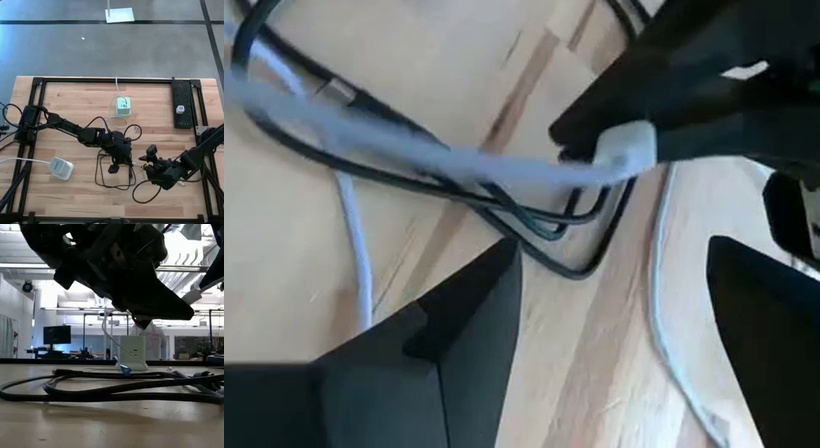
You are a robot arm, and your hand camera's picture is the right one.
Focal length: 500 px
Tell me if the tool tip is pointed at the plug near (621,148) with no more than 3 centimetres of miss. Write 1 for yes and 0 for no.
1
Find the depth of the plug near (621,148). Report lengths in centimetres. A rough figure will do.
13 centimetres
